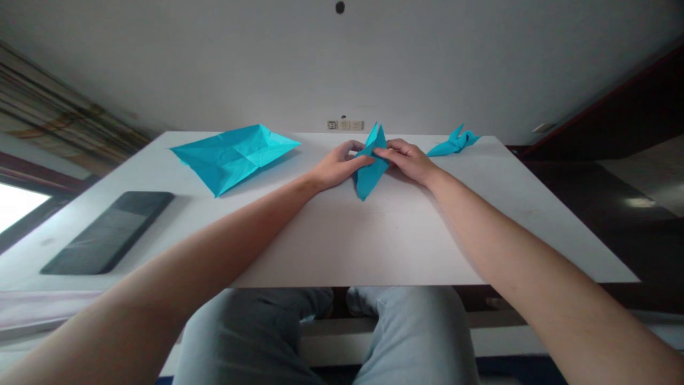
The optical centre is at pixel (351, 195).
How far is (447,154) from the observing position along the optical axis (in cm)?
40.1

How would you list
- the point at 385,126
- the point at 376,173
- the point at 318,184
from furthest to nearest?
1. the point at 385,126
2. the point at 376,173
3. the point at 318,184

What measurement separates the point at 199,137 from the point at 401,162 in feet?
1.512

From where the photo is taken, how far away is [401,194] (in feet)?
1.034

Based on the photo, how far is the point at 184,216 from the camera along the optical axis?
0.904 ft

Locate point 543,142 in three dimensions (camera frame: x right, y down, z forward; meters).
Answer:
(1.446, -0.531, 1.249)

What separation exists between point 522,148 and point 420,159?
5.668 ft

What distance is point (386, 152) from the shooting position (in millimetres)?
287

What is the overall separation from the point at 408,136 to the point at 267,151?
3.797ft

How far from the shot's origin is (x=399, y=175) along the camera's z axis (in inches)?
13.31

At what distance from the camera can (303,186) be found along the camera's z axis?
258 millimetres

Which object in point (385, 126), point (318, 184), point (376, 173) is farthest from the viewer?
point (385, 126)

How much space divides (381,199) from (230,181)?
297mm

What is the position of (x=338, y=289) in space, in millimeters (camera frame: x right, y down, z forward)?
(-60, 520, 692)

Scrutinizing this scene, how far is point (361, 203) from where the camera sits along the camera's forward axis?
0.992 ft

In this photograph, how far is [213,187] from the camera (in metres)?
0.310

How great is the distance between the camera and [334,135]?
0.478 metres

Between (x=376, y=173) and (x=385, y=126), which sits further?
(x=385, y=126)

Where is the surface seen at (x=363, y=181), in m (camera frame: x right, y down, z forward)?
(0.019, -0.034, 0.305)

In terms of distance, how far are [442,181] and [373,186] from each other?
11.5 centimetres

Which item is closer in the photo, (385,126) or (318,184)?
(318,184)

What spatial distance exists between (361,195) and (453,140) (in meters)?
0.285
